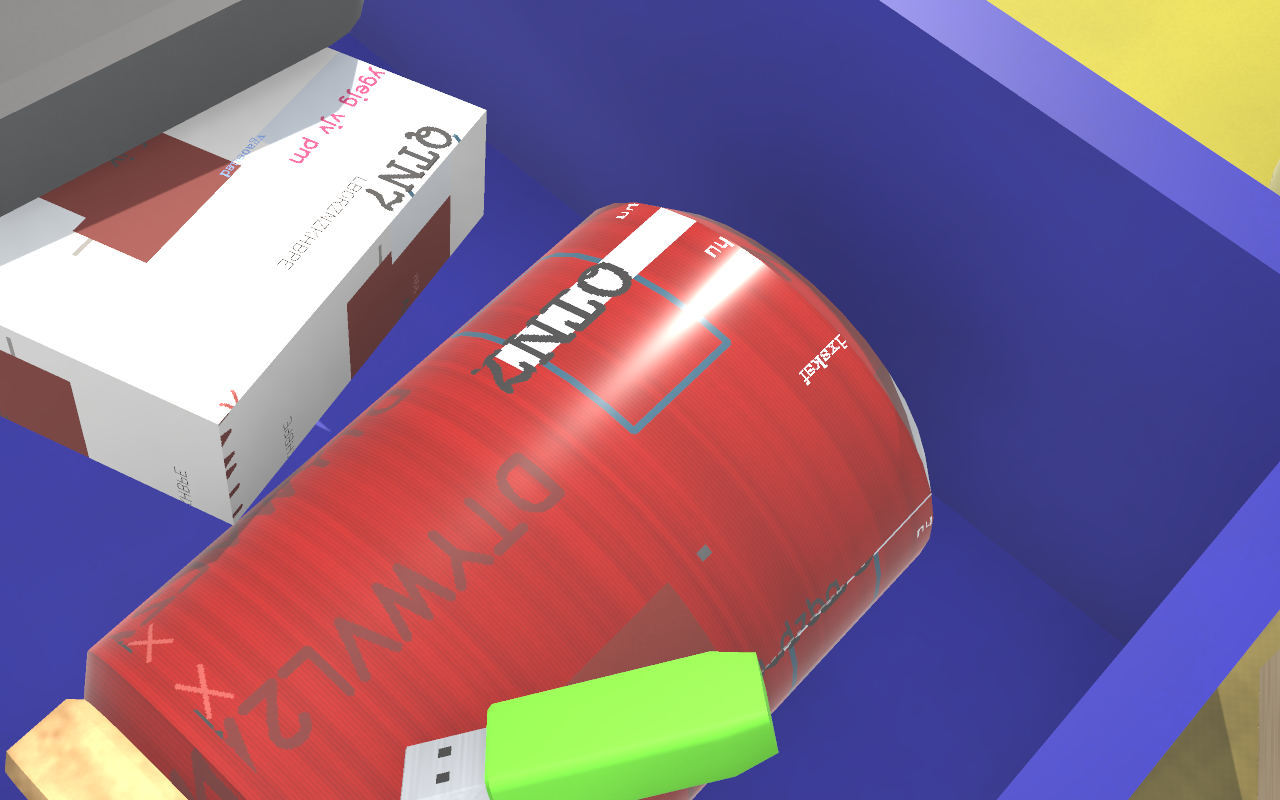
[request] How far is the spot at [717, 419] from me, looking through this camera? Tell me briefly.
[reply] Depth: 25.8 cm.
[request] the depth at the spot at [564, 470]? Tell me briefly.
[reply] Roughly 25.2 cm from the viewpoint.
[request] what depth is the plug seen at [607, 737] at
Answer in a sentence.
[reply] It's 21.9 cm away.
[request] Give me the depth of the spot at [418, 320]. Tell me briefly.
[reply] About 36.0 cm.
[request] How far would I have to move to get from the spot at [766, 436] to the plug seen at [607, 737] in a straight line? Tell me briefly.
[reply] roughly 6.0 cm
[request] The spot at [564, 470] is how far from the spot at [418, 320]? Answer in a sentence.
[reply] The distance is about 11.7 cm.
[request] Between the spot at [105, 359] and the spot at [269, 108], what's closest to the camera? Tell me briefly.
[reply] the spot at [105, 359]
